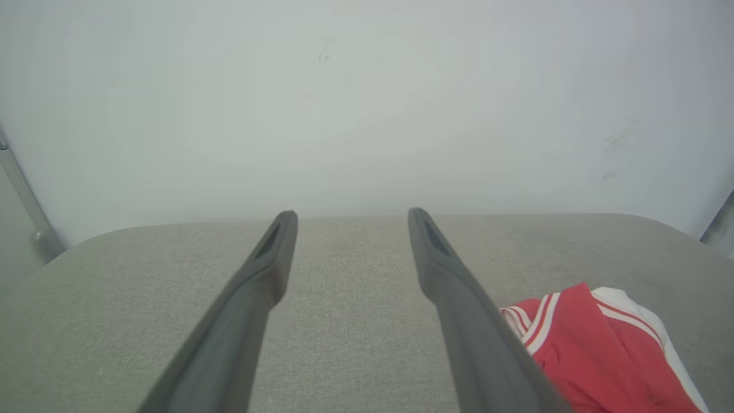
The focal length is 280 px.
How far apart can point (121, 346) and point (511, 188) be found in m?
0.777

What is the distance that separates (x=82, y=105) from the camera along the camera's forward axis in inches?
20.48

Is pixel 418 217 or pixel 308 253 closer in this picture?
pixel 418 217

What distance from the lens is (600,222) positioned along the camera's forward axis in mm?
530

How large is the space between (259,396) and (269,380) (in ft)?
0.045

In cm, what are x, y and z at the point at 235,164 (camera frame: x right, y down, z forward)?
(-28.1, -7.2, 60.7)

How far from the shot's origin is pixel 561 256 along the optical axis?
408 millimetres

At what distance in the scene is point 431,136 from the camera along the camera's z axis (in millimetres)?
626

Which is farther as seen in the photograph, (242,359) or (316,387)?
(316,387)

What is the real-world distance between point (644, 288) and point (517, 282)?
0.579 feet

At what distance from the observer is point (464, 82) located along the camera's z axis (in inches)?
23.00

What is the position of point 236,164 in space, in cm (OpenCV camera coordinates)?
(-27.9, -7.2, 60.8)

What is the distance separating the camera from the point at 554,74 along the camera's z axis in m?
0.597

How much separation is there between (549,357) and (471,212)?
1.675 ft

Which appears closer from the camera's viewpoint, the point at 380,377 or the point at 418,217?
the point at 418,217

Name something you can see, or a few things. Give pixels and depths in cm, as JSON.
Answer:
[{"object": "garment", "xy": [596, 356], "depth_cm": 21.9}]

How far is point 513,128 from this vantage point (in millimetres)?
641

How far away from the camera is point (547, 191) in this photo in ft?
2.391
